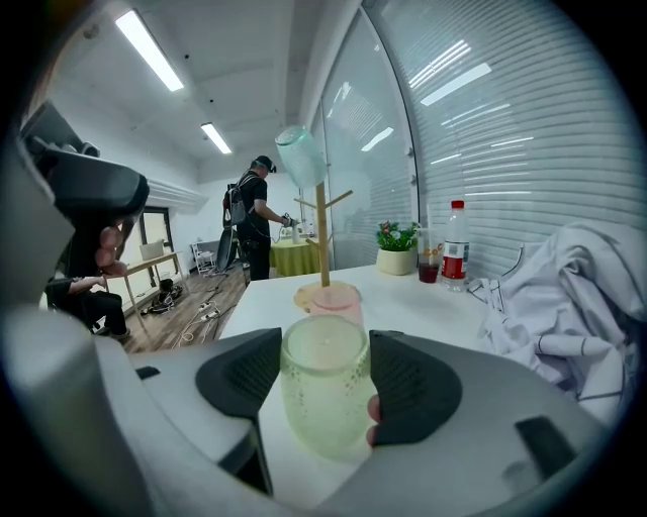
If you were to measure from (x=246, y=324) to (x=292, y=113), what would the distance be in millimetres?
3880

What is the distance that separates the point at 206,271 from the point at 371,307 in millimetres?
4260

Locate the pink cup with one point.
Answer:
[335,300]

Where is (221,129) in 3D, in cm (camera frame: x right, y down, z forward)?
(-232.6, -283.1, 250.6)

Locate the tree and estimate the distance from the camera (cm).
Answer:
(321, 237), 34.1 cm

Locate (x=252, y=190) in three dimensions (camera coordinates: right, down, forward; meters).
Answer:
(-0.554, -0.491, 1.062)

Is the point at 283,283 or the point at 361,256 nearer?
the point at 283,283

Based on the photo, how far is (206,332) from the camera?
1211mm

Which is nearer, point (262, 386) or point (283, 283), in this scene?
point (262, 386)

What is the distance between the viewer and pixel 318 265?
1.79 metres

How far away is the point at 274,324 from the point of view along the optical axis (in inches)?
10.75

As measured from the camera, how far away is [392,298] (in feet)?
1.12

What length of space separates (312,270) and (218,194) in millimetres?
3876

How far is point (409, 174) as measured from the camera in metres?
0.49

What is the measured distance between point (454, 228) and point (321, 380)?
0.42 meters

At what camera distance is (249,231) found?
111.5 cm

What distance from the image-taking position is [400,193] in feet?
1.90

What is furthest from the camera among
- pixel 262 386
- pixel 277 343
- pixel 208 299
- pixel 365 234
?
pixel 208 299

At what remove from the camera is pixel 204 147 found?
2805mm
